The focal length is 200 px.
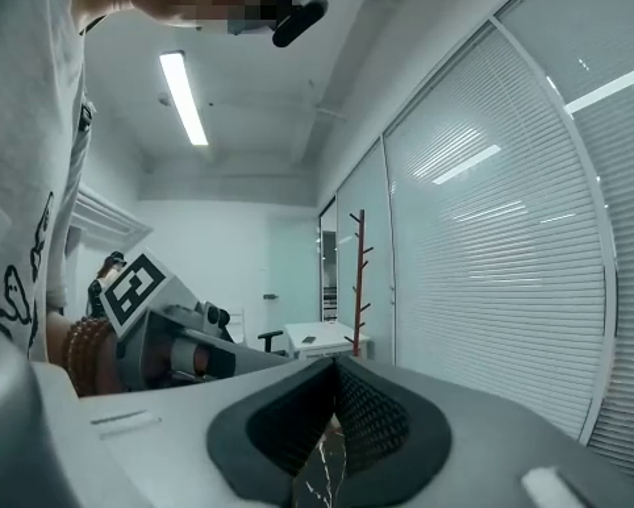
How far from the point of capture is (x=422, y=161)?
1.124 m

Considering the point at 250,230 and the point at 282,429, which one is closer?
the point at 282,429

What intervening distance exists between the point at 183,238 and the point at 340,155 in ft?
9.199

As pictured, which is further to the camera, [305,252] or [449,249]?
[305,252]

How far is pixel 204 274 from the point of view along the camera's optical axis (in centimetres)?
307.5

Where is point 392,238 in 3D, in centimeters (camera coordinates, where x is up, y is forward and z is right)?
(11.6, 139.4, 55.6)

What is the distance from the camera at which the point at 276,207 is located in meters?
3.441

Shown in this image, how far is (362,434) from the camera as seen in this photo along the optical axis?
0.223 ft

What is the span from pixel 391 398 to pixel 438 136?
4.602 feet

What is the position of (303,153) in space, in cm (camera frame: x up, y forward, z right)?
(175.2, 328.6, -26.5)

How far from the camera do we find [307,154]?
347.0cm

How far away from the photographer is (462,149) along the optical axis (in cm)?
82.9

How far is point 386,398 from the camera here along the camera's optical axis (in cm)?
5.9

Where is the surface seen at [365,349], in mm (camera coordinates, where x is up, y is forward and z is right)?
(-831, 1578, 405)

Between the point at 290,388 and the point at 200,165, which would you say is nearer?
the point at 290,388

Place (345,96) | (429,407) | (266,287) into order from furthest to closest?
(266,287) → (345,96) → (429,407)

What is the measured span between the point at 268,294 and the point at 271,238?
92.3 centimetres

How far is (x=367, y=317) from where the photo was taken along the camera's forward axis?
1.641 m

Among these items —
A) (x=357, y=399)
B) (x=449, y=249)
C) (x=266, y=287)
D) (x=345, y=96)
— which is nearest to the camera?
(x=357, y=399)

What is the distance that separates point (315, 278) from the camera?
339.7 centimetres

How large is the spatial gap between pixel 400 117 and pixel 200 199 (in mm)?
3257

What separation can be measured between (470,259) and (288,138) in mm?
3292

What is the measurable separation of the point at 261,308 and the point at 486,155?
331.5cm
